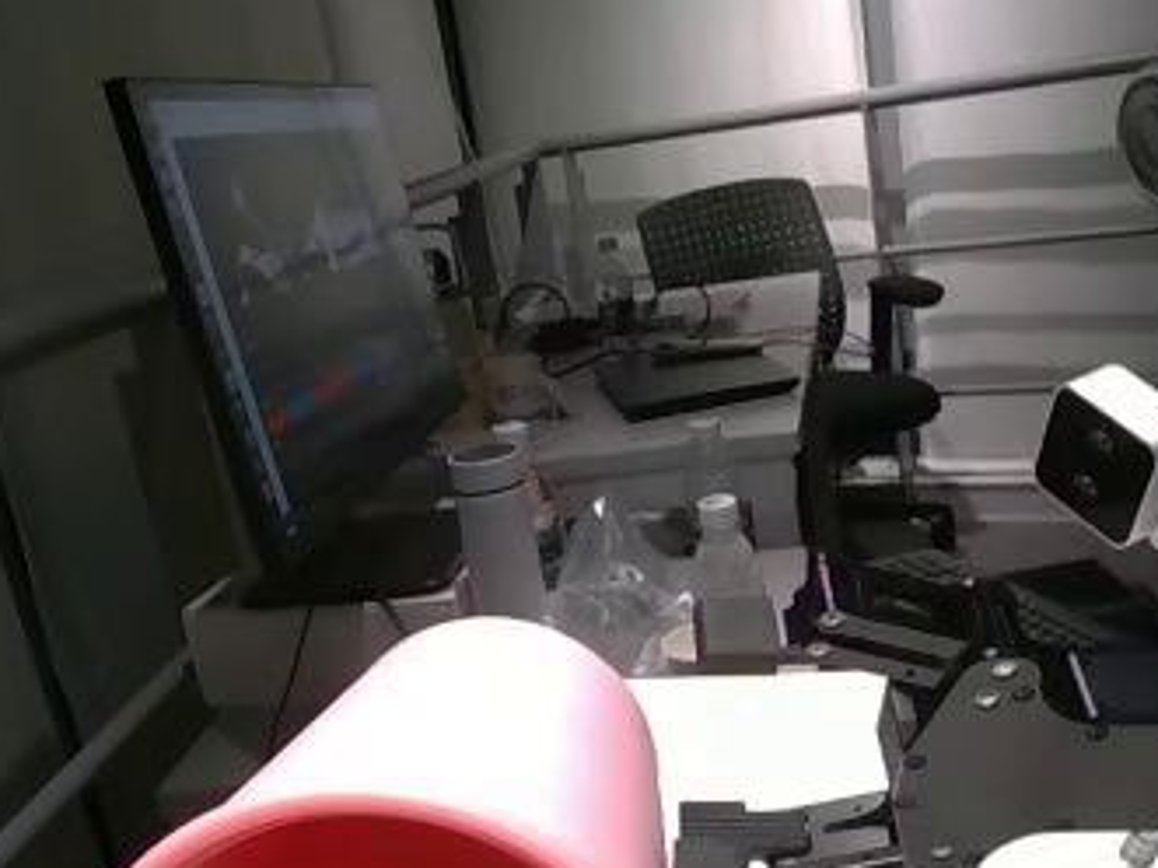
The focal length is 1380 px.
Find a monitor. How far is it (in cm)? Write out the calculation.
Position in the image: (271, 190)
Opposite edges: (237, 84), (369, 490)
Apparent size = sqrt((369 - 237)^2 + (490 - 84)^2) = 427 px
Real size: about 36.3 cm
Depth = focal length * real size / apparent size = 1380 * 36.3 / 427 = 117.3 cm
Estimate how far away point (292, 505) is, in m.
1.041
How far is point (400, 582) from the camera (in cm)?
126.3
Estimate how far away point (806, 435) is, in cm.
174.2
